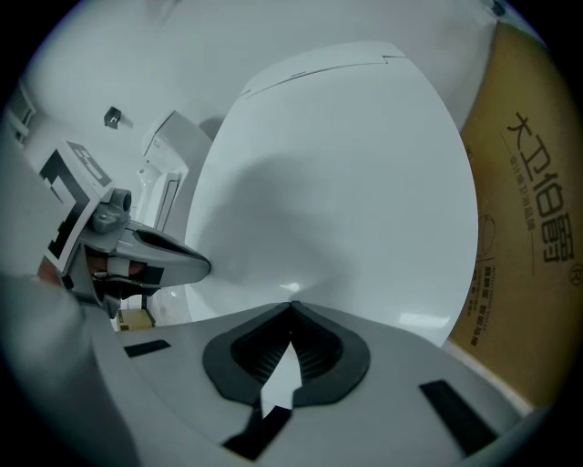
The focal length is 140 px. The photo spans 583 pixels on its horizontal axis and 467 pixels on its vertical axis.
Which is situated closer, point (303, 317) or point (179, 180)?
point (303, 317)

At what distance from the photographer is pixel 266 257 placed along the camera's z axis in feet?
0.44

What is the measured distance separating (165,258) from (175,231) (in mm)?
647

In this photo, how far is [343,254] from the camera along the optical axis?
110mm

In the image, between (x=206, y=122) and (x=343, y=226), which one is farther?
(x=206, y=122)

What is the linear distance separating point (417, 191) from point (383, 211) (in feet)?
0.13

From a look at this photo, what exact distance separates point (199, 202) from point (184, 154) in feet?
1.86

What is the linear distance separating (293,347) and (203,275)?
12.7cm

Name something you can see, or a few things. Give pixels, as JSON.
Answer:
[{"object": "large cardboard box", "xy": [528, 210]}]

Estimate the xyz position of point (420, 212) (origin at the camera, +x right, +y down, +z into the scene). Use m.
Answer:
(0.110, -0.020, 0.093)

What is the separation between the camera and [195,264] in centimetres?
12.6

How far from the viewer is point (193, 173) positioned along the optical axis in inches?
21.98

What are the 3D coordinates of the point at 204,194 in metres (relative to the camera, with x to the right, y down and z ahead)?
(-0.140, -0.065, 0.192)

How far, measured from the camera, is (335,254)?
11.2 cm

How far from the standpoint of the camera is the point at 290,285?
122 millimetres

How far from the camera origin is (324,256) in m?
0.12

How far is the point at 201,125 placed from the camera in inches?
25.12

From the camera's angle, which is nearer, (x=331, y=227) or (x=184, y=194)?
(x=331, y=227)
